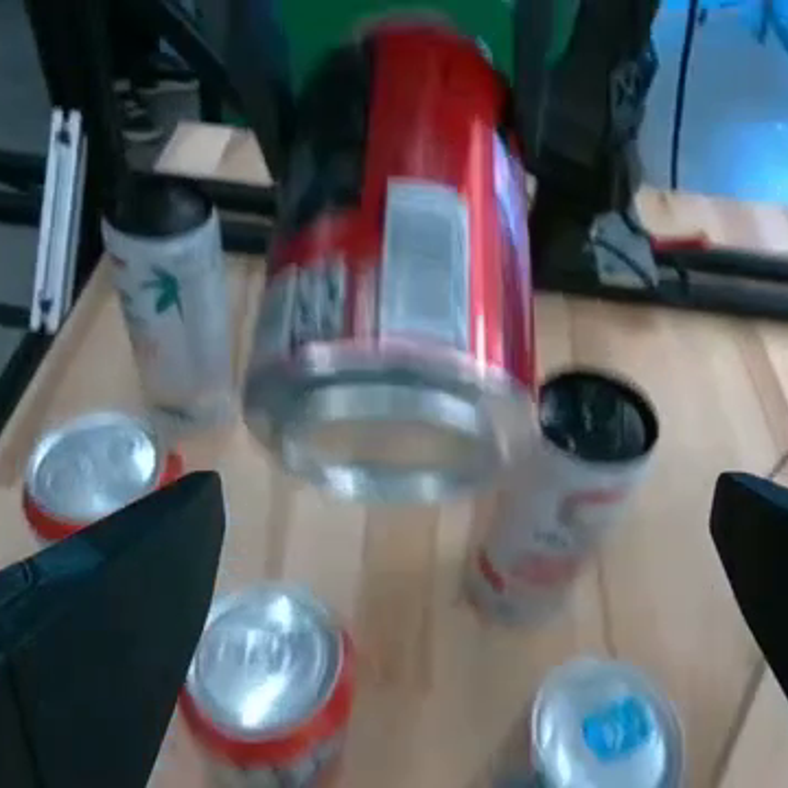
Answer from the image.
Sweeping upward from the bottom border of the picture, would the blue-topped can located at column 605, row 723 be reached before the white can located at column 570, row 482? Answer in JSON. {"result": "yes"}
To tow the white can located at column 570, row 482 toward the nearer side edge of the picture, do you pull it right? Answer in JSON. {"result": "yes"}
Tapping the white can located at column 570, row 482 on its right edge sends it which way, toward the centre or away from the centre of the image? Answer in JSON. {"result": "toward the centre"}
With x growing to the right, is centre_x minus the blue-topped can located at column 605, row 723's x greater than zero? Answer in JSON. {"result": "no"}
